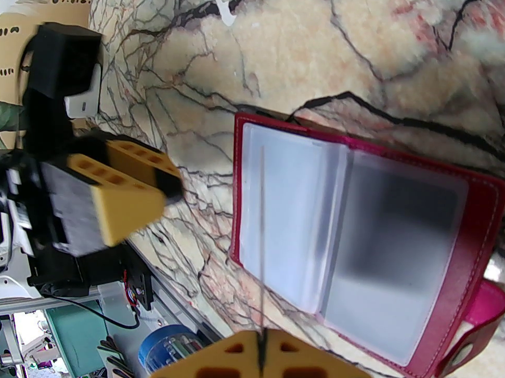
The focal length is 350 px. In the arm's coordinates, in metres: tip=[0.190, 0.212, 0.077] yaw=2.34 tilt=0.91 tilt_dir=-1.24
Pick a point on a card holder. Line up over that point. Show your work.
Card holder: at (378, 238)
Going straight down, the gripper lands at: (395, 245)
Gap right in the image ≈ -0.009 m
Gap up in the image ≈ 0.001 m
Image right, in the arm's axes = (cos(yaw), sin(yaw)) = (cos(2.34), sin(2.34)) = (-0.696, 0.718)
Image up, in the arm's axes = (-sin(yaw), cos(yaw)) = (-0.718, -0.696)
Move = gap right × image right + gap up × image up = -0.009 × (-0.696, 0.718) + 0.001 × (-0.718, -0.696) = (0.006, -0.007) m
New position = tip + move = (0.190, 0.212) + (0.006, -0.007) = (0.196, 0.205) m
Distance to move = √(0.006² + (-0.007)²) = 0.009 m
Lined up before moving (within 0.02 m)? 0.009 < 0.02, so yes
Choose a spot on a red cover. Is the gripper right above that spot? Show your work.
Red cover: at (464, 299)
Going straight down, the gripper lands at: (395, 245)
Gap right in the image ≈ 0.036 m
Gap up in the image ≈ -0.016 m
Image right, in the arm's axes = (cos(yaw), sin(yaw)) = (cos(2.34), sin(2.34)) = (-0.696, 0.718)
Image up, in the arm's axes = (-sin(yaw), cos(yaw)) = (-0.718, -0.696)
Move = gap right × image right + gap up × image up = 0.036 × (-0.696, 0.718) + (-0.016) × (-0.718, -0.696) = (-0.014, 0.037) m
New position = tip + move = (0.190, 0.212) + (-0.014, 0.037) = (0.176, 0.249) m
Distance to move = √((-0.014)² + 0.037²) = 0.040 m
Lined up (within 0.02 m)? 0.040 ≥ 0.02, so no
